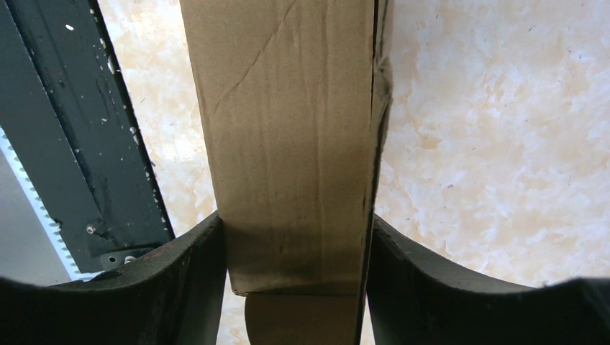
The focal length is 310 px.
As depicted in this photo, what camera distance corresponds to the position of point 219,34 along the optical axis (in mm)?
97

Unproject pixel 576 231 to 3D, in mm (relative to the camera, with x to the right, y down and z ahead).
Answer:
(315, 67, 357)

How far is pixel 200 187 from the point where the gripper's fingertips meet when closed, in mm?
201

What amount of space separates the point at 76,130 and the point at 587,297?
0.36 metres

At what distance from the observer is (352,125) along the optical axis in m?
0.10

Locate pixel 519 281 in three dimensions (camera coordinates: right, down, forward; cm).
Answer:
(26.9, 13.4, 38.7)

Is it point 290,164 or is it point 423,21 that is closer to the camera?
point 290,164

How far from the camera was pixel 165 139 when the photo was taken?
299 millimetres

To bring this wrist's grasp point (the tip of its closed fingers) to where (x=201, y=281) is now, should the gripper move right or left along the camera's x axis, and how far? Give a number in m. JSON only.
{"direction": "left", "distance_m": 0.029}

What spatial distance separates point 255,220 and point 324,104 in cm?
5.3

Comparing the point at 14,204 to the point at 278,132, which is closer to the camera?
the point at 278,132

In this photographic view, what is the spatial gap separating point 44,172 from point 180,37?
7.62 inches

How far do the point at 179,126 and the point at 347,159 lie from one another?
231 mm

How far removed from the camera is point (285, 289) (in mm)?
135

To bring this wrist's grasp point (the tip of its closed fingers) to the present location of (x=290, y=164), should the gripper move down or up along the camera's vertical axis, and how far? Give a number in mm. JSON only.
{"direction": "up", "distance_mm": 24}

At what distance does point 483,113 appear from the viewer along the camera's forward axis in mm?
296

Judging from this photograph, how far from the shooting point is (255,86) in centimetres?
10.3

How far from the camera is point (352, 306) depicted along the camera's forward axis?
0.13 m

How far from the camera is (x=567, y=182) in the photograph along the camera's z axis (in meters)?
0.33

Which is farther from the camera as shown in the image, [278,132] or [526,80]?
[526,80]

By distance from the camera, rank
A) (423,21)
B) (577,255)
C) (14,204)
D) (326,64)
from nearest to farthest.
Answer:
(326,64)
(423,21)
(14,204)
(577,255)

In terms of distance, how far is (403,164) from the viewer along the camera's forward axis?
316 mm

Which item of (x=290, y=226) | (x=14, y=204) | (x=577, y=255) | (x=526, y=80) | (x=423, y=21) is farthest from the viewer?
(x=577, y=255)

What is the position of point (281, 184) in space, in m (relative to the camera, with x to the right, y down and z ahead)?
(-0.009, 0.004, 0.116)

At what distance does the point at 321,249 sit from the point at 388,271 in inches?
1.19

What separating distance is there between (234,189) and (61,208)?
0.994ft

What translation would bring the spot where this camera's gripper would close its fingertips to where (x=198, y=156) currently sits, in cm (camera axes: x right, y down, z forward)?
(-10.1, -3.8, 15.7)
